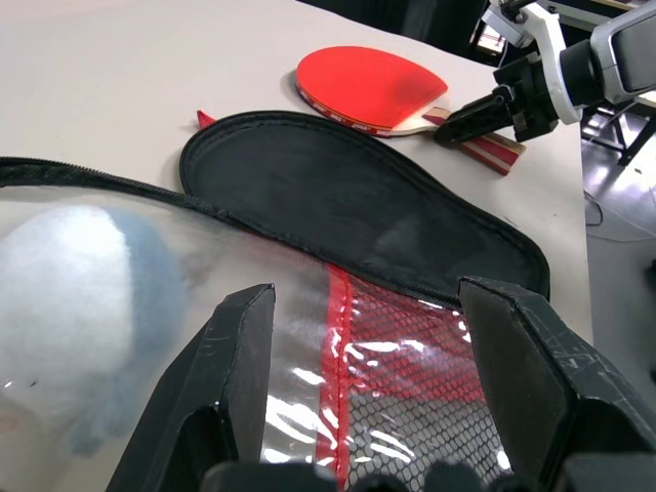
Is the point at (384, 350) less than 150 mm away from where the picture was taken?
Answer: Nope
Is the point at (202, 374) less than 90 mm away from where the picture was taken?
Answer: Yep
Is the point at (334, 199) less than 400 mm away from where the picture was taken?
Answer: Yep
